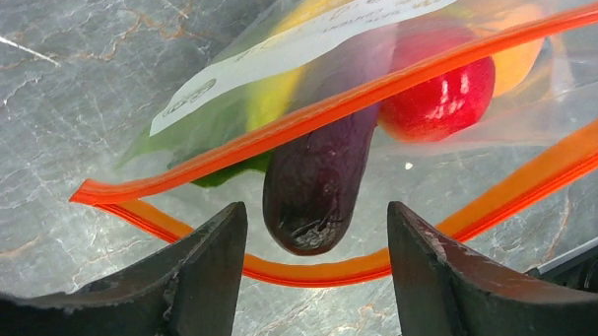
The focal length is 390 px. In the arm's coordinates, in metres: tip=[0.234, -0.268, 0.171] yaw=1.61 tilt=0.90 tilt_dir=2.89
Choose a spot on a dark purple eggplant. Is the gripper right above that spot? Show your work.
Dark purple eggplant: pixel (316, 170)
Going straight down, the gripper lands at: (307, 207)
Offset right in the image ~ 0.005 m
Offset up in the image ~ 0.015 m
Image right, in the arm's axes = (cos(yaw), sin(yaw)) = (cos(1.61), sin(1.61)) = (-0.039, 0.999)
Image up, in the arm's axes = (-sin(yaw), cos(yaw)) = (-0.999, -0.039)
Move = offset right * image right + offset up * image up = 0.005 * (-0.039, 0.999) + 0.015 * (-0.999, -0.039) = (-0.015, 0.004) m
Target = tip + move = (0.234, -0.268) + (-0.015, 0.004) = (0.219, -0.264) m
Distance to move = sqrt((-0.015)**2 + 0.004**2) = 0.016 m
Lined up (within 0.02 m)? 0.016 < 0.02, so yes
